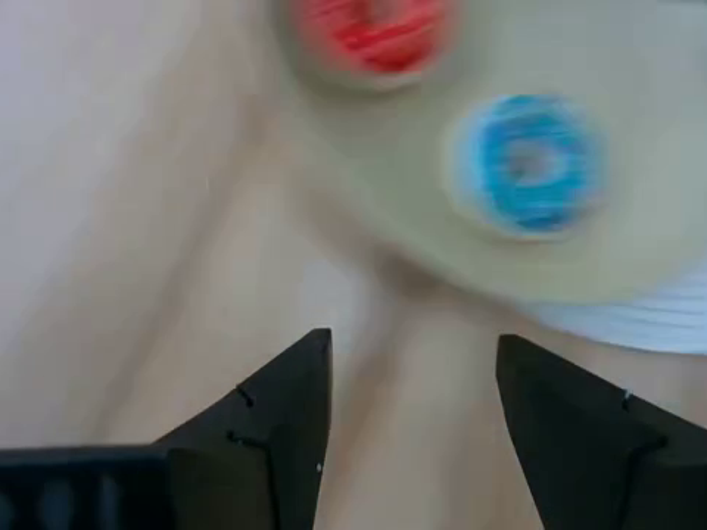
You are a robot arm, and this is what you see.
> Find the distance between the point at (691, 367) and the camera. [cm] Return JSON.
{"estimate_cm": 18.0}
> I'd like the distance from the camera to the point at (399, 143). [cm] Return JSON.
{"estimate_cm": 15.1}
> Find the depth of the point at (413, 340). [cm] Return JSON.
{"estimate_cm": 15.5}
